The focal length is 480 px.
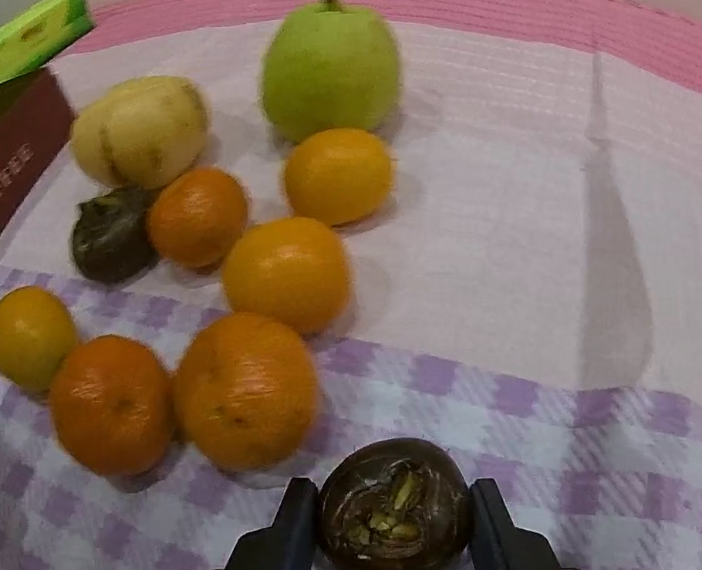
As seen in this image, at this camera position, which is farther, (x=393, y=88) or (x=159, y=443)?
(x=393, y=88)

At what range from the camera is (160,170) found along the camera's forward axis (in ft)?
0.62

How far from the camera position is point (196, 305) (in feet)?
0.54

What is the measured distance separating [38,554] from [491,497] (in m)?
0.14

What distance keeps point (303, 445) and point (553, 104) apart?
0.20m

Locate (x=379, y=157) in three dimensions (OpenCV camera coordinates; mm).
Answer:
(9, -45, 163)

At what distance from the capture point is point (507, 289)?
0.506ft

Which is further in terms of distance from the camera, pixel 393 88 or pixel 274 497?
pixel 393 88

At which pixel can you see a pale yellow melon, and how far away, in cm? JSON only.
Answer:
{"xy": [139, 129], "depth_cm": 17.2}

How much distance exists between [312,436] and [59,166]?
0.783ft

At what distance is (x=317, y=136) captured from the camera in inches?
6.60

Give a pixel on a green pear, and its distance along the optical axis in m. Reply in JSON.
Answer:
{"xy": [329, 66], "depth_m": 0.170}

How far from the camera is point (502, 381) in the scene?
13.5 cm

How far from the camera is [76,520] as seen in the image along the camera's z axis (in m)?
0.12

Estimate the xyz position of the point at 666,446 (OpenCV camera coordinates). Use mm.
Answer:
(86, 41, 103)

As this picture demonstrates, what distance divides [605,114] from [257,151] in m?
0.17

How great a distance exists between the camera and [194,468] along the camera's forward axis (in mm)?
129

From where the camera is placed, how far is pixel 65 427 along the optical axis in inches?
4.31

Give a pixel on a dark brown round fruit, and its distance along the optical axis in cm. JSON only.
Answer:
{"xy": [392, 513], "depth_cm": 9.5}

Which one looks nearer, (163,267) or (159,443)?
(159,443)
